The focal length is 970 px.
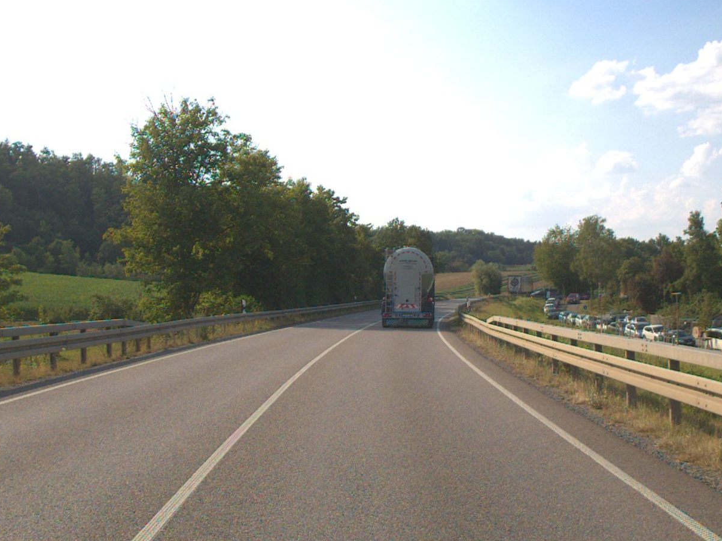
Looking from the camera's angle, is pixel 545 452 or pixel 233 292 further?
pixel 233 292

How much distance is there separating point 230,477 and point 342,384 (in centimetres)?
839

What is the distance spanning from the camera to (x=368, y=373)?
61.0 feet

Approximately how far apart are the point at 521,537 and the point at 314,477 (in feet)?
7.66

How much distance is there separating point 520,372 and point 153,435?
10.8 meters

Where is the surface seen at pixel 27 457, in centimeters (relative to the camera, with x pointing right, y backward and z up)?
(-300, -869, -160)

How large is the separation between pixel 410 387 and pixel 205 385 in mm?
3390

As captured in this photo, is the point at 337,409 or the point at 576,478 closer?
the point at 576,478

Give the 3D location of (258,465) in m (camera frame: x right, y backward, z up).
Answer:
(-0.88, -8.31, -1.61)

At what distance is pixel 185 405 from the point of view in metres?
12.8

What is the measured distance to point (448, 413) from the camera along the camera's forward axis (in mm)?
12135

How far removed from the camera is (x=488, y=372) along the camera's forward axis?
19074 millimetres

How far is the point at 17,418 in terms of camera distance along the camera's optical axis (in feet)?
37.7

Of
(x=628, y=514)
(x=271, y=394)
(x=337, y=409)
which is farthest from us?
(x=271, y=394)

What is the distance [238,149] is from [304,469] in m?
51.4

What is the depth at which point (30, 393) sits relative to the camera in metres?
14.3

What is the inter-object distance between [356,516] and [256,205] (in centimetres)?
4885

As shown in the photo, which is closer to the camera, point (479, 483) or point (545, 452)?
point (479, 483)

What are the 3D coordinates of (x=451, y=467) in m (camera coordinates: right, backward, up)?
(0.79, -8.41, -1.64)

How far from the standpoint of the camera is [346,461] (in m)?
8.68

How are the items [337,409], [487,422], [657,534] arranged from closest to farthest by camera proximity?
1. [657,534]
2. [487,422]
3. [337,409]

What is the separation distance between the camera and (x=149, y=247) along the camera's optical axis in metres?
55.8

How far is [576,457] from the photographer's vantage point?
9.06 metres
